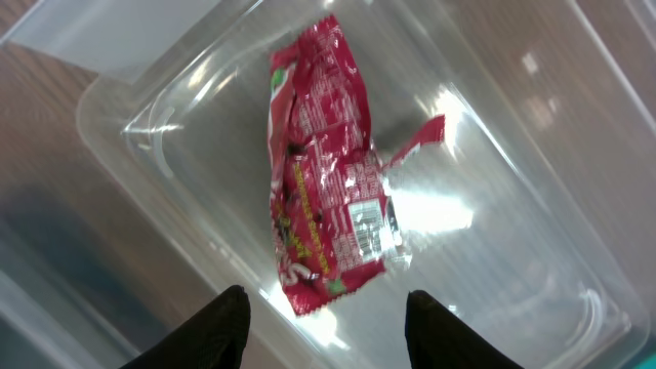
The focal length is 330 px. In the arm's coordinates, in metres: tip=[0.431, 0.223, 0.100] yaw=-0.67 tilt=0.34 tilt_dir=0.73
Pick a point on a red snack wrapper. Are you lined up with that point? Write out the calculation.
Red snack wrapper: pixel (333, 220)
Where the gripper would land: (318, 234)
Offset right in the picture ≈ 0.008 m
Offset up in the picture ≈ 0.008 m
Picture right, in the arm's axes = (cos(yaw), sin(yaw)) = (cos(-0.67), sin(-0.67)) = (0.784, -0.621)
Picture up, in the arm's axes = (-sin(yaw), cos(yaw)) = (0.621, 0.784)
Move = offset right × picture right + offset up × picture up = 0.008 × (0.784, -0.621) + 0.008 × (0.621, 0.784) = (0.011, 0.001) m
Goal = tip + move = (0.431, 0.223) + (0.011, 0.001) = (0.442, 0.224) m
Distance to move = √(0.011² + 0.001²) = 0.011 m
Lined up (within 0.02 m)? 0.011 < 0.02, so yes
